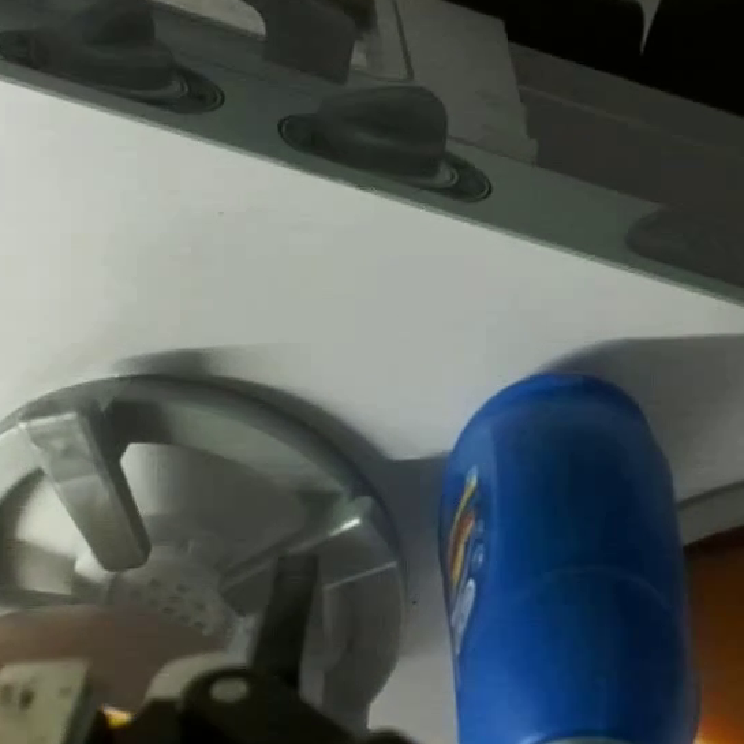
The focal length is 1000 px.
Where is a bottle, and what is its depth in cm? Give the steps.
Position in the image: (564, 539)
Opposite edges: (447, 607), (685, 585)
Apparent size = sqrt((685 - 447)**2 + (607 - 585)**2) = 239 px
Real size ~ 4.7 cm
Depth = focal length * real size / apparent size = 1000 * 4.7 / 239 = 19.7 cm
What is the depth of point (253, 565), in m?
0.25
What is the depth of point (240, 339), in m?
0.24
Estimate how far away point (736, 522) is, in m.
0.26
